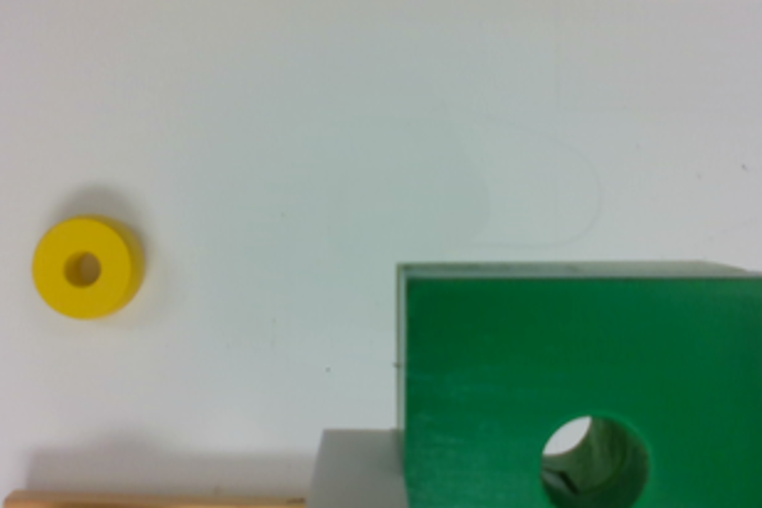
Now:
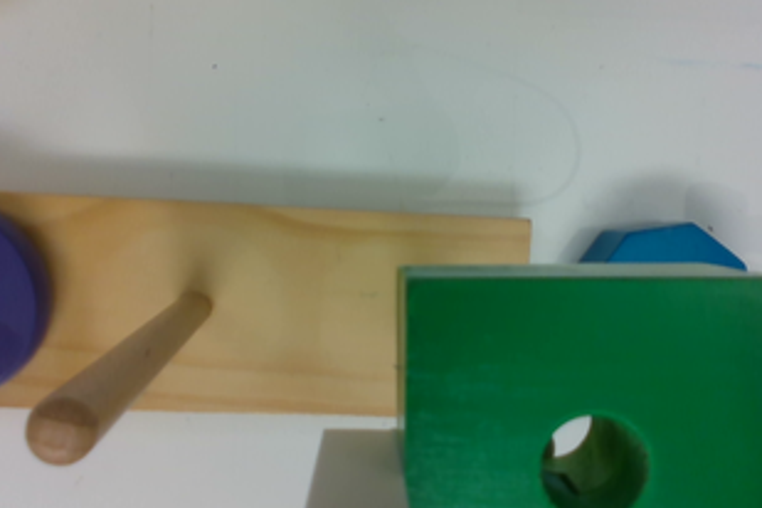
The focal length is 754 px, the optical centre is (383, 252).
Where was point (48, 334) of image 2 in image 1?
out of view
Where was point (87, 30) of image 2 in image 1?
[217, 343]
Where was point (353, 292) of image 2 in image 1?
out of view
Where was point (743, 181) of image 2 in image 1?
out of view
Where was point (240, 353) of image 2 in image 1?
out of view
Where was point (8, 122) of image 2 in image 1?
[147, 426]
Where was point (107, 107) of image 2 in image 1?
[233, 409]
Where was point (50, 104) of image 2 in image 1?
[184, 409]
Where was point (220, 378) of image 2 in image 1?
out of view
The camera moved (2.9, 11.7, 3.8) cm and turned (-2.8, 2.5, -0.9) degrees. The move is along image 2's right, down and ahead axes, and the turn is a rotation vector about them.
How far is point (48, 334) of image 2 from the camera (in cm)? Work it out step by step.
In image 1: out of view, so can't triangulate
Depth by eye ~ 30.6 cm
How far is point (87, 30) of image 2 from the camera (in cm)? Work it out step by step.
In image 1: (217, 343)
Lens distortion: small
Corrected for the turn = (217, 343) rotated by (2.8, -2.5, 0.9) degrees = (182, 304)
Disparity in y = 304 - 30 = 274 px
Pixels from centre = 304 - 252 = 52 px
Depth = (focal length * move down - pixels from centre * move ahead) / disparity = (754 * 11.7 - 52 * 3.8) / 274 = (8821.8 - 197.6) / 274 = 8624.2 / 274 = 31.5 cm
